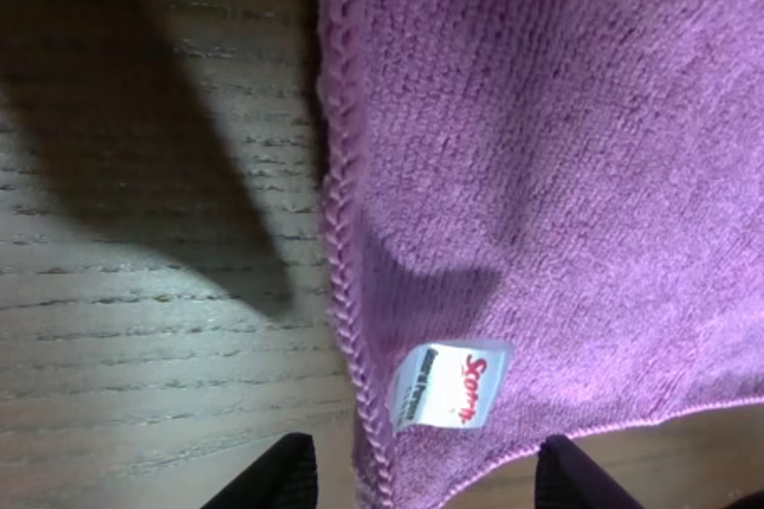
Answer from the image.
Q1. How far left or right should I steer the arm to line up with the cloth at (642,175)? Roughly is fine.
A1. Estimate: 4 cm to the right.

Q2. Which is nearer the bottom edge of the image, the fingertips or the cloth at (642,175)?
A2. The fingertips are nearer the bottom of the image than the cloth at (642,175).

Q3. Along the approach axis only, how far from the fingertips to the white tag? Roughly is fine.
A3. Looks like 3 cm.

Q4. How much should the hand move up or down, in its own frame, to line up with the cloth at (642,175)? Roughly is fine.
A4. The gripper should go 4 cm up.

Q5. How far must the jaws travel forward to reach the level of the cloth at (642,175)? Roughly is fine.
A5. Looks like 3 cm.

